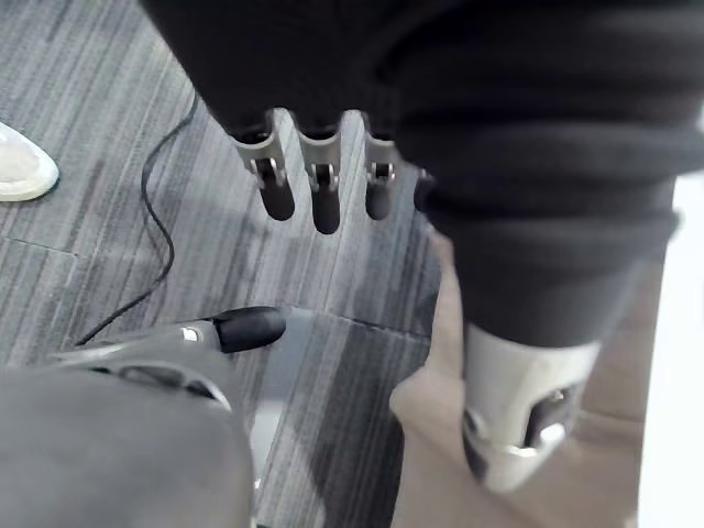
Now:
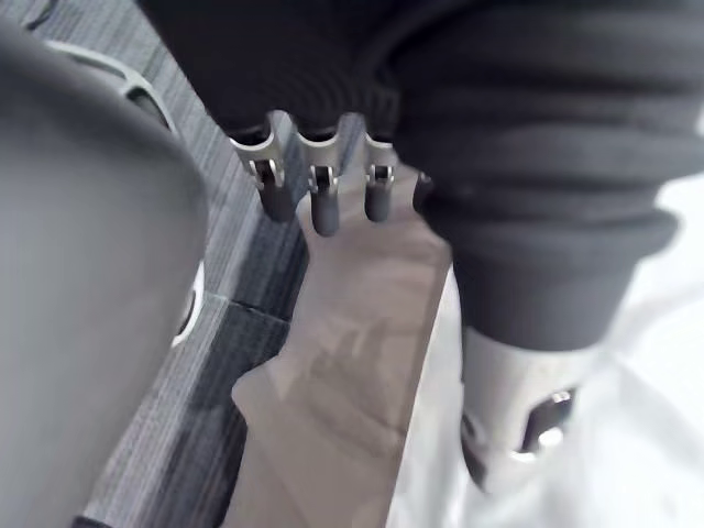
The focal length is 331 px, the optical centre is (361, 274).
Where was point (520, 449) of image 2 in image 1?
on the gripper
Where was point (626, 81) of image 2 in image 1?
on the gripper
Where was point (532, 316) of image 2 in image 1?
on the gripper
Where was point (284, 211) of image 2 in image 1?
on the gripper
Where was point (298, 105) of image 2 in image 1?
on the gripper
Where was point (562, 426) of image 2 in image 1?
on the gripper
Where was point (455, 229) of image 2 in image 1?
on the gripper
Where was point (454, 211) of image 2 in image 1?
on the gripper
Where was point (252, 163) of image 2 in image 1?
on the gripper
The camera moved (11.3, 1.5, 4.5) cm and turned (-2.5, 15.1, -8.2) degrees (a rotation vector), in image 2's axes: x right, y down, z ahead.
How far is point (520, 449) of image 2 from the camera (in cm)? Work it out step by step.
In image 1: it moves with the camera, so can't triangulate
Depth by eye ≈ 7.8 cm
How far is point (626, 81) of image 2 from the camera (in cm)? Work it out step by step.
In image 1: it moves with the camera, so can't triangulate
Depth by eye ≈ 4.1 cm
